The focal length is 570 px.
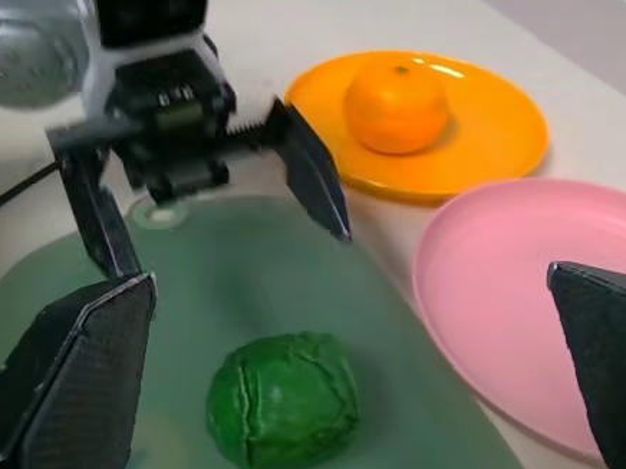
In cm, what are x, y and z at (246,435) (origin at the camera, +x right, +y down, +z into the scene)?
(-2.5, 7.4, 20.8)

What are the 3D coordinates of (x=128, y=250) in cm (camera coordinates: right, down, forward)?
(-7.2, 0.6, 22.1)

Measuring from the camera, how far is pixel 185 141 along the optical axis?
0.808 feet

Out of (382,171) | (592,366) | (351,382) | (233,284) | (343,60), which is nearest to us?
(592,366)

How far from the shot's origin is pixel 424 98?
0.40m

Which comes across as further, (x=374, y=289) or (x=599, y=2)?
(x=599, y=2)

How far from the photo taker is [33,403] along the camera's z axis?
59 millimetres

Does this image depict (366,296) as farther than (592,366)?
Yes

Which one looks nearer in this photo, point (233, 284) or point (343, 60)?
point (233, 284)

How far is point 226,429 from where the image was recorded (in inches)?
8.37

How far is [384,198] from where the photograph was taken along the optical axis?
1.251 ft

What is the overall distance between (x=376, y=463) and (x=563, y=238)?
0.20 m

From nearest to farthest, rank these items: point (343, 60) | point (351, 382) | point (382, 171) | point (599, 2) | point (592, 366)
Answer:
point (592, 366) → point (351, 382) → point (382, 171) → point (343, 60) → point (599, 2)

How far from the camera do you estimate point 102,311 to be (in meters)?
0.08

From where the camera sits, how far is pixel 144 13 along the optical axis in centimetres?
20.7

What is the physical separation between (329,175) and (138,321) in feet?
0.54

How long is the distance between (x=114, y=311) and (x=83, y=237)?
15.3 cm

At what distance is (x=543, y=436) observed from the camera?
25.7 centimetres

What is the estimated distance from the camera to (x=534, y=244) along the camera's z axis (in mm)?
356

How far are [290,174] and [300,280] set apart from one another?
0.257 ft

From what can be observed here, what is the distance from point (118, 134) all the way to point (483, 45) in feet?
1.53

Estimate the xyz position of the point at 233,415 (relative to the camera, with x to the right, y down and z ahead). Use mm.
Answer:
(-30, 68, 211)

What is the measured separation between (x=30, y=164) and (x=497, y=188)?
313 mm
